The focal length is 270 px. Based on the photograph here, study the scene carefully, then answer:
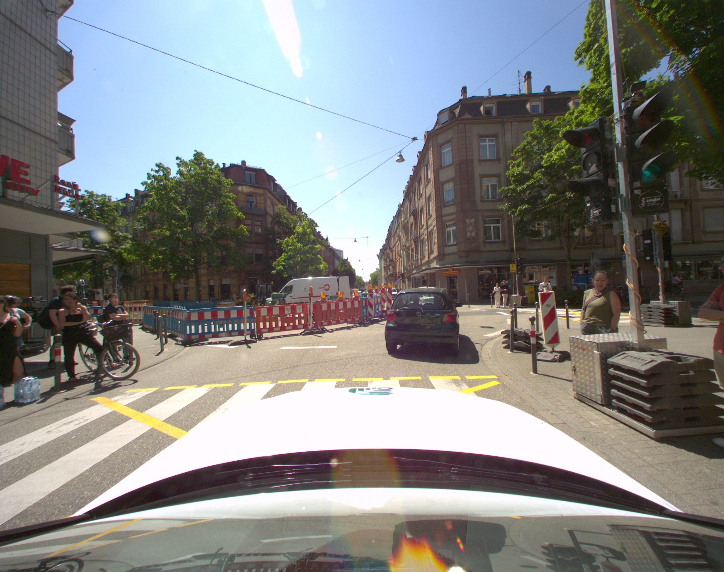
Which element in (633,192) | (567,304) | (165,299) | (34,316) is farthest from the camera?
(165,299)

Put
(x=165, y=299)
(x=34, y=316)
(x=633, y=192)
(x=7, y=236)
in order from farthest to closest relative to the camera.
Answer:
(x=165, y=299) > (x=7, y=236) > (x=34, y=316) > (x=633, y=192)

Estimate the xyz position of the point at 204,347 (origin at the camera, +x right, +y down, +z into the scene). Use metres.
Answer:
(-4.86, 1.86, 8.08)

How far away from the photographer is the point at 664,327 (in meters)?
8.12

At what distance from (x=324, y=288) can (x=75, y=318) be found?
52.2ft

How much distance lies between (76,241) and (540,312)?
48.5ft

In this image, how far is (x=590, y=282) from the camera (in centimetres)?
391

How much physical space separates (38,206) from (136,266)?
48.9 meters

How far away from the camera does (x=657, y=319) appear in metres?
8.71

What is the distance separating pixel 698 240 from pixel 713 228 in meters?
2.25

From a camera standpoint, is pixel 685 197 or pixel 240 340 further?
pixel 685 197

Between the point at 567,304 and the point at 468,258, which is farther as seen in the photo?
the point at 468,258

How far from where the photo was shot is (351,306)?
449 inches

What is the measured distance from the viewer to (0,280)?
23.7 ft

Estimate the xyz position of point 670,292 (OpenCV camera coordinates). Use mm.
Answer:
(23439, 625, 20938)

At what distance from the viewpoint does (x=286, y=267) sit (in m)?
32.8

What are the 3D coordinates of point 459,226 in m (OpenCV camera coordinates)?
(7.94, -4.87, 23.22)

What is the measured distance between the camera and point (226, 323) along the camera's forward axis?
14.0m

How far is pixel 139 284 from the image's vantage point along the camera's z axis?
44035 mm

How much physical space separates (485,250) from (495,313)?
11.0 m

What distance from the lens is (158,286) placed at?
1656 inches

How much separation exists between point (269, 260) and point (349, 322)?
25.4m
